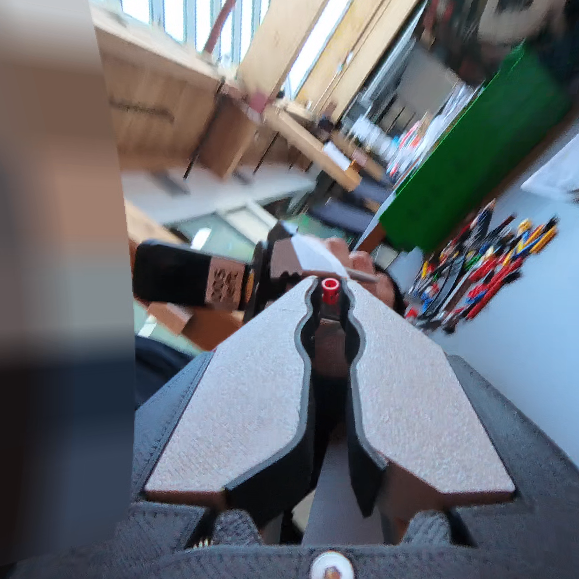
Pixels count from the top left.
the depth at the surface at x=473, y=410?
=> approximately 0.074 m
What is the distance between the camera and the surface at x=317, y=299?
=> approximately 0.122 m
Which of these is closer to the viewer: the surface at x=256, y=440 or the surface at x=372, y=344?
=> the surface at x=256, y=440
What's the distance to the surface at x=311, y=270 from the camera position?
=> approximately 0.184 m
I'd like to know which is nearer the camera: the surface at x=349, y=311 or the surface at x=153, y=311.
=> the surface at x=349, y=311
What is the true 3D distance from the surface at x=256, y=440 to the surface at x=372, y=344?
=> approximately 0.039 m
